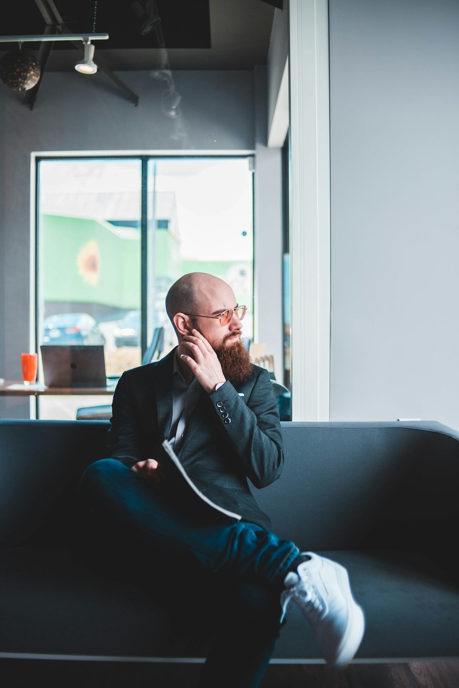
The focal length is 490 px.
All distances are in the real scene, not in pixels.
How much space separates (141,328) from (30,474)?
3.02 metres

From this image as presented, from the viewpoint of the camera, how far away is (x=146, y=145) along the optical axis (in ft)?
13.9

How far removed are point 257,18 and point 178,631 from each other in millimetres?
3887

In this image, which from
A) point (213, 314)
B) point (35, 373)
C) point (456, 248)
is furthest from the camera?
point (35, 373)

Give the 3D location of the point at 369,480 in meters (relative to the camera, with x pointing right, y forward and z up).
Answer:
(0.46, 1.58, -0.45)

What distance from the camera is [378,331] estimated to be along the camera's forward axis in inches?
79.4

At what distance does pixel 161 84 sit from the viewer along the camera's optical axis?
4148mm

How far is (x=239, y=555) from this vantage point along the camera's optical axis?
44.1 inches

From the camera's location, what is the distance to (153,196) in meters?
4.56

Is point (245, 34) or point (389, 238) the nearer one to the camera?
point (389, 238)

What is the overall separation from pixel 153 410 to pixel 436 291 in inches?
50.1

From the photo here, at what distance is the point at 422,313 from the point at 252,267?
9.15 feet

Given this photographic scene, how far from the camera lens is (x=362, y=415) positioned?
203 cm

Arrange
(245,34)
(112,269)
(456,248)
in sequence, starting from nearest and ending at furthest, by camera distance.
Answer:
(456,248), (245,34), (112,269)

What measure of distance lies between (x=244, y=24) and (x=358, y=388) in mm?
3058

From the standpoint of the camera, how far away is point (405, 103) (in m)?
2.02

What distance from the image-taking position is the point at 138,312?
4586 millimetres

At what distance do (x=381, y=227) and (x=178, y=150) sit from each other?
9.11 ft

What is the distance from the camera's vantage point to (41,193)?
4.14 metres

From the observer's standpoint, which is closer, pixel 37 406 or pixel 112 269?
pixel 37 406

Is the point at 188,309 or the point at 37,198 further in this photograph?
the point at 37,198

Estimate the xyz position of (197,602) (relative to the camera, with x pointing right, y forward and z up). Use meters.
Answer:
(-0.08, 1.19, -0.63)

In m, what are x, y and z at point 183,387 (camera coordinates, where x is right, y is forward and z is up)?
(-0.15, 1.55, -0.14)
